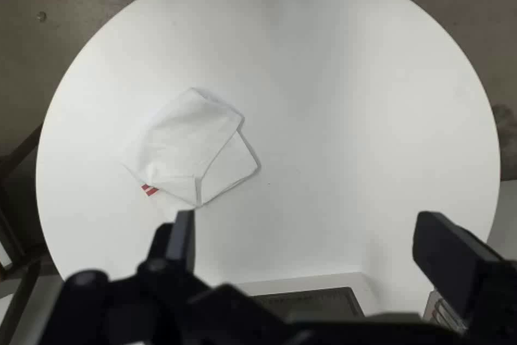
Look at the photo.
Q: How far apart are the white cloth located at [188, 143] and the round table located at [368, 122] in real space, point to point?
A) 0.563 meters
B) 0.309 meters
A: B
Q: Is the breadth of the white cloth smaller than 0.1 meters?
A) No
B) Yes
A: A
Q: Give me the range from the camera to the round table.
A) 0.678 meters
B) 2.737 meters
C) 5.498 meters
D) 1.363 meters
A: A
